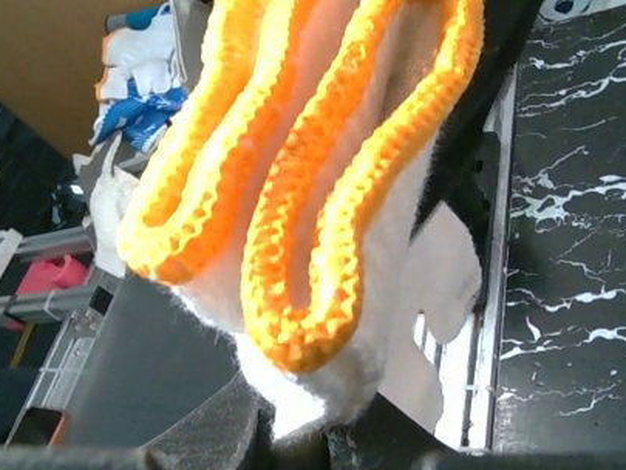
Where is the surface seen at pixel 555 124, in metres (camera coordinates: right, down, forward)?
(0.231, -0.105, 0.581)

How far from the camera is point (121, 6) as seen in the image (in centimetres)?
102.3

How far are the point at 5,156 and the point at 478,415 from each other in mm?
3154

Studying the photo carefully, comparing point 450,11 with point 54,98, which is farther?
point 54,98

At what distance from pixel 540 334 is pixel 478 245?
0.108 metres

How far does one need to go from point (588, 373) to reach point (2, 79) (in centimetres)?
124.5

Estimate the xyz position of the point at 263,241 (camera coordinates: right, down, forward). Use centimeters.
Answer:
(-0.5, 0.1, 6.7)

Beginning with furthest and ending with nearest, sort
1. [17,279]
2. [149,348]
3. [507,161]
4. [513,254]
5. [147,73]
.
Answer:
[17,279] > [147,73] > [149,348] > [507,161] > [513,254]

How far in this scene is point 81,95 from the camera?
4.010ft

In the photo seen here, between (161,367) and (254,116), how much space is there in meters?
0.632

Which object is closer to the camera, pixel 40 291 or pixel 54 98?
pixel 40 291

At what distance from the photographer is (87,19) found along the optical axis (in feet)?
3.484

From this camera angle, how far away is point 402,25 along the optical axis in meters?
0.090

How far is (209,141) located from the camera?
7.5 cm

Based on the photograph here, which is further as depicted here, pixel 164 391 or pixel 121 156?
pixel 121 156

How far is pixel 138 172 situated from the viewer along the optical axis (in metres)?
0.802

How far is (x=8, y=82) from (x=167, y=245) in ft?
4.505

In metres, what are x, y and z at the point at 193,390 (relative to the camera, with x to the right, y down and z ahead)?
(-0.122, 0.160, 0.617)

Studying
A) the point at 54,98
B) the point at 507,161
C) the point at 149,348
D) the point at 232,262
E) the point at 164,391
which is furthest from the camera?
the point at 54,98

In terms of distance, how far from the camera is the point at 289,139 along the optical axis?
0.075 meters

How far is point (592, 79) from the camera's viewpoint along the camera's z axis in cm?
59.1

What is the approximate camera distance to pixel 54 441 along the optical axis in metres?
0.674

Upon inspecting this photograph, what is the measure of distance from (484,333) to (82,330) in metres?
0.531
